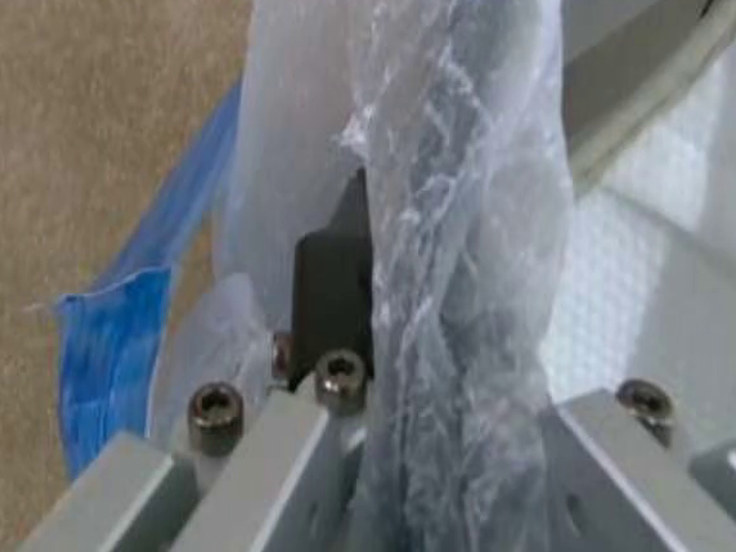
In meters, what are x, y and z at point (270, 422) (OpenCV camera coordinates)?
(-0.014, 0.015, 0.088)

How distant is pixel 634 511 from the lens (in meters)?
0.078

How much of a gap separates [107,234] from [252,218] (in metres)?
0.276

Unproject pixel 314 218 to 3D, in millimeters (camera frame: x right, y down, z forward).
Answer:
(-13, -10, 145)

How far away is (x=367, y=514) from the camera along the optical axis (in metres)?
0.095

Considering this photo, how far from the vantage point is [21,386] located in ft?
1.211

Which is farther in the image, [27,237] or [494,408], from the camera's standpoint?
[27,237]

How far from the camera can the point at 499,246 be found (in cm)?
10.4

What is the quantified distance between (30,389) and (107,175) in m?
0.114

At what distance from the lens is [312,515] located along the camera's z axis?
8.7 cm

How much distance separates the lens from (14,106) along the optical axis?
1.314 feet

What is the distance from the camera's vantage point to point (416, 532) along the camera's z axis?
0.307 ft

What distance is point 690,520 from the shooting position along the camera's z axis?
76 millimetres

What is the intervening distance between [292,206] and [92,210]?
0.984 feet

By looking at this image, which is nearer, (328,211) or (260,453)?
(260,453)

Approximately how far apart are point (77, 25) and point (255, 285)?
342 mm

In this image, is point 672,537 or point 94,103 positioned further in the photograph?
point 94,103

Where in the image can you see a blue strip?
[128,324]
